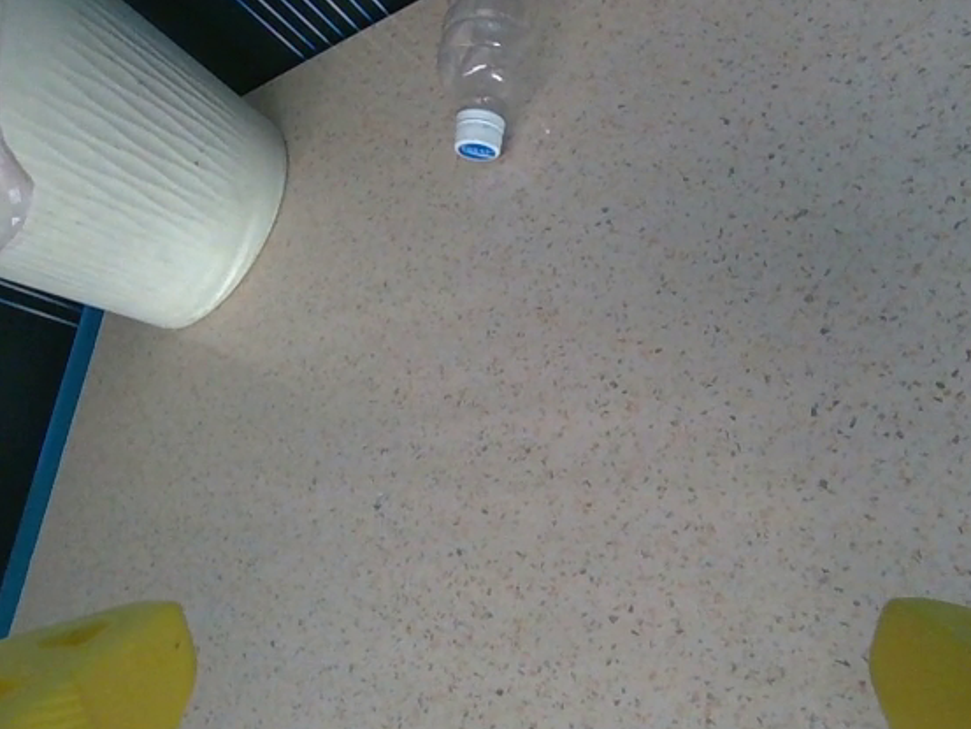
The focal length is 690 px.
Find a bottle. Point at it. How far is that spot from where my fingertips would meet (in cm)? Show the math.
Where the fingertips would meet: at (528, 634), depth ~ 9.3 cm
Bottle: at (487, 28), depth ~ 42.0 cm
Forward = object depth - fingertip depth = 42.0 - 9.3 = 32.7 cm
Right of the fingertips ~ -2.1 cm
Down from the fingertips ~ -25.0 cm
Distance = sqrt(forward**2 + right**2 + down**2) = sqrt(32.7**2 + (-2.1)**2 + (-25.0)**2) = 41.2 cm
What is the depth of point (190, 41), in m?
0.650
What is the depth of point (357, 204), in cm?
52.7
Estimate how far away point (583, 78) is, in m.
0.432
